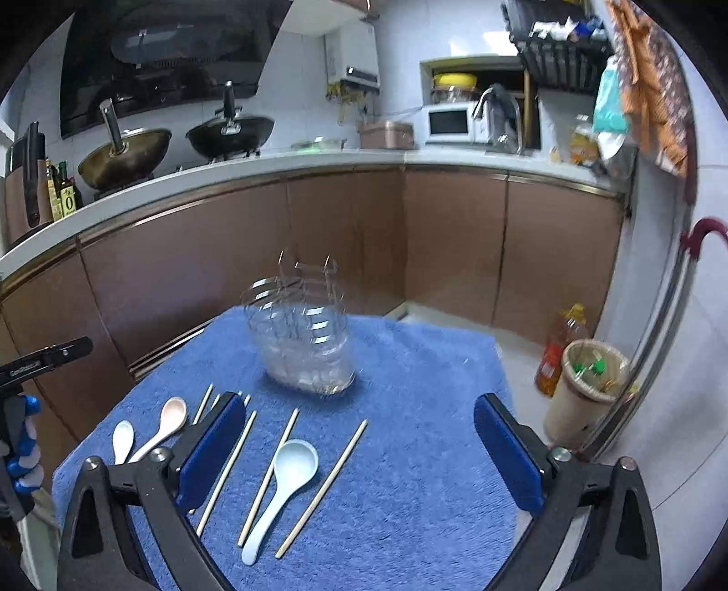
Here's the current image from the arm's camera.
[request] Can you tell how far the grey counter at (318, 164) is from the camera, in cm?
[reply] 73.6 cm
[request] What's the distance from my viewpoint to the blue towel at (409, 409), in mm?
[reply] 341 mm
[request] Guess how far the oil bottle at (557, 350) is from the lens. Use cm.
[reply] 77.3 cm
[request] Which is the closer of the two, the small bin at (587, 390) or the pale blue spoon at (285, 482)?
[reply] The pale blue spoon
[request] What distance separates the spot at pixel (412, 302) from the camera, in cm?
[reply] 136.8 cm
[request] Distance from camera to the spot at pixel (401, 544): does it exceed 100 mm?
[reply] Yep
